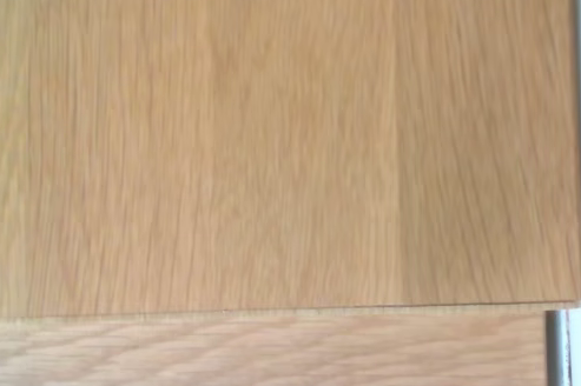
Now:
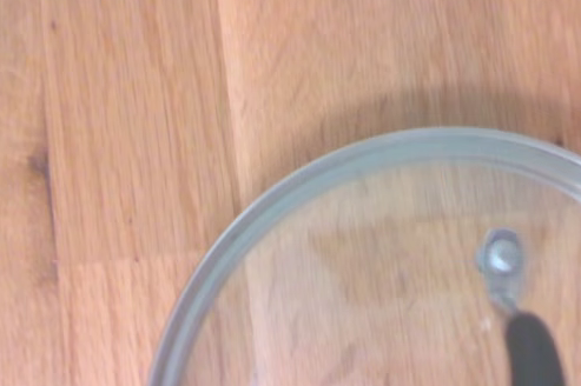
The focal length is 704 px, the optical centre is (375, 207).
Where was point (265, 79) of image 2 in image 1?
out of view
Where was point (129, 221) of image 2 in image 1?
out of view
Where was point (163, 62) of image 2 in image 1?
out of view
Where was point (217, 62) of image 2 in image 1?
out of view
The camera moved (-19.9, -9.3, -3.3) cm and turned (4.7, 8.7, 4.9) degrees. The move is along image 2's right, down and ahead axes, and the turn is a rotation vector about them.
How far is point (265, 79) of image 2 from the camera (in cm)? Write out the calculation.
Same point in image 1: out of view, so can't triangulate
Depth: about 23.1 cm
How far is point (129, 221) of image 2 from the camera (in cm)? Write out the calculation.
Same point in image 1: out of view, so can't triangulate
Depth: about 21.9 cm
